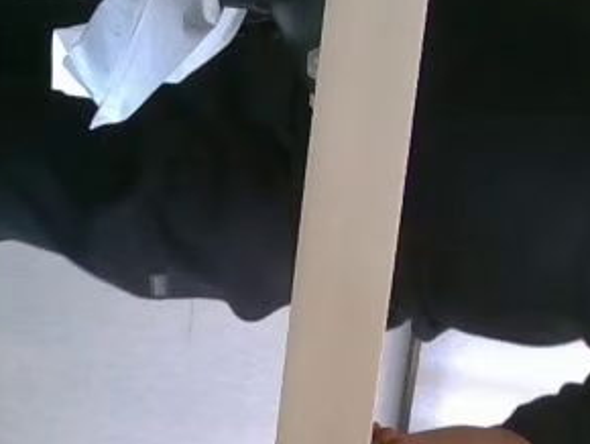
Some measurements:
<question>Estimate the distance between the camera and the surface at (x=562, y=39). Use millimeters. Reply in plain English.</question>
<answer>The estimated depth of the surface at (x=562, y=39) from the camera is 611 millimeters.</answer>
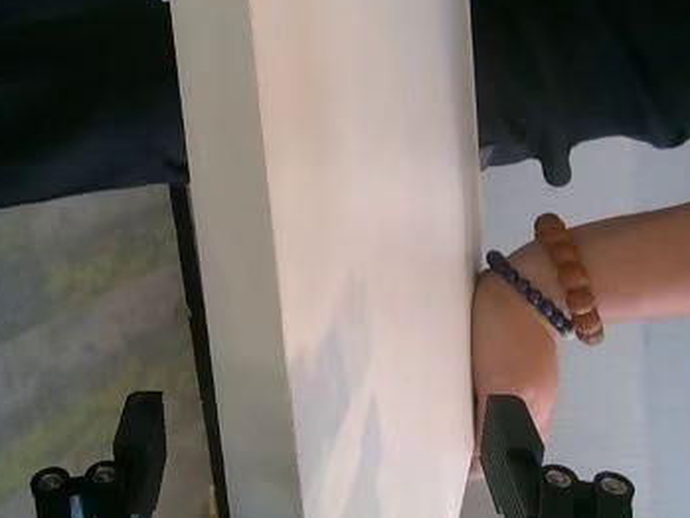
<question>Estimate the distance between the camera and the surface at (x=582, y=451). Use millimeters. Reply in plain English.</question>
<answer>The estimated depth of the surface at (x=582, y=451) from the camera is 1426 millimeters.</answer>
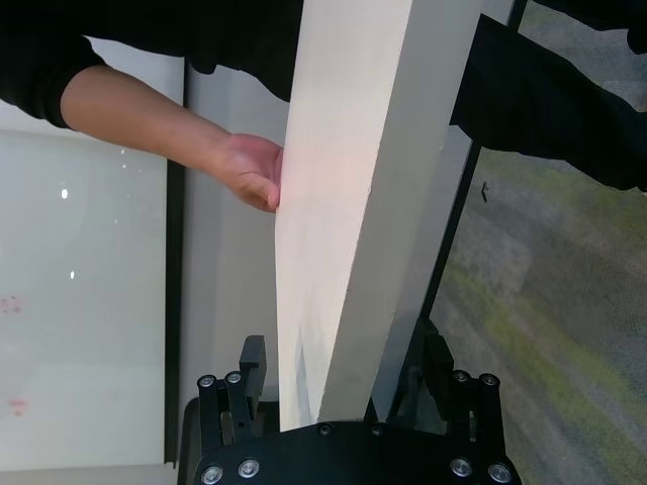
<question>Estimate the distance between the camera and the surface at (x=517, y=454). Use millimeters. Reply in plain English.</question>
<answer>The estimated depth of the surface at (x=517, y=454) from the camera is 1123 millimeters.</answer>
